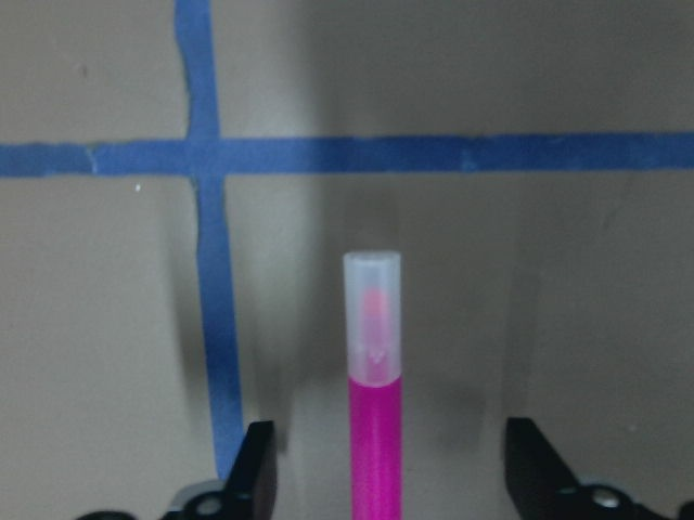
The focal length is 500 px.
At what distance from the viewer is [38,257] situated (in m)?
0.148

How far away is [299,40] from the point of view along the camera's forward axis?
0.132 m

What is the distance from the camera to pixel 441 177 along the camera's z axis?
139 millimetres

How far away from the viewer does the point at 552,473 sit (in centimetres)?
11.9

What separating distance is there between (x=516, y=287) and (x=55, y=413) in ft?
0.487

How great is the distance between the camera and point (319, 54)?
13.3cm

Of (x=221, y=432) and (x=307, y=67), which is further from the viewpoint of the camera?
(x=221, y=432)

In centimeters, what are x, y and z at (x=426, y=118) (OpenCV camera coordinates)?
(2.1, -3.9, 13.6)

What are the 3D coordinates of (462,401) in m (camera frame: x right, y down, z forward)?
(0.035, 0.043, 0.155)

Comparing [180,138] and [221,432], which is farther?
[221,432]

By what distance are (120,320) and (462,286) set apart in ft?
0.336

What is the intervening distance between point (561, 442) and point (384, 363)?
0.204 feet

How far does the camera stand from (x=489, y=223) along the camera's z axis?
14.2 cm

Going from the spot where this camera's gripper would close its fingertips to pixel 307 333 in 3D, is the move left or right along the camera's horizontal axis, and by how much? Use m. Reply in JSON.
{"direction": "left", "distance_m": 0.025}

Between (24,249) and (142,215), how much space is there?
38 mm

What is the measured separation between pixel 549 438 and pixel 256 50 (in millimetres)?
143

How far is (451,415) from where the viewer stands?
156 mm

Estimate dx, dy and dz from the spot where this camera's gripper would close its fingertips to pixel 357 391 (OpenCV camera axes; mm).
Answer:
(-10, -18, -8)

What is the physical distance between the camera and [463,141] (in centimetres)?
13.7

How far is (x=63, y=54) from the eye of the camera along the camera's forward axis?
0.441 ft

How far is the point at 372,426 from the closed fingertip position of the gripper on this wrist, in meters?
0.011

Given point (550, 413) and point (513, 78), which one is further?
point (550, 413)

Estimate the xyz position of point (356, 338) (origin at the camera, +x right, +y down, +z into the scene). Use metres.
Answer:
(0.002, 0.023, 0.148)

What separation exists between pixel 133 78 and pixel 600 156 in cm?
12.8

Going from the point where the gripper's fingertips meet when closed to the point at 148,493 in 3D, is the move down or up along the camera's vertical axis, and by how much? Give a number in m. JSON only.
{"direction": "down", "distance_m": 0.019}
